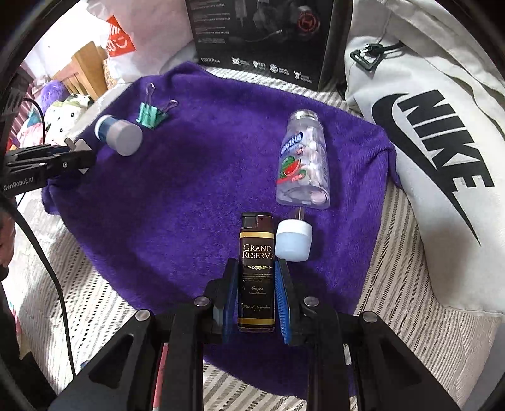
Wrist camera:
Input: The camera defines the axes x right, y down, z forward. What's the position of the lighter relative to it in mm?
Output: [0, 35, 116]
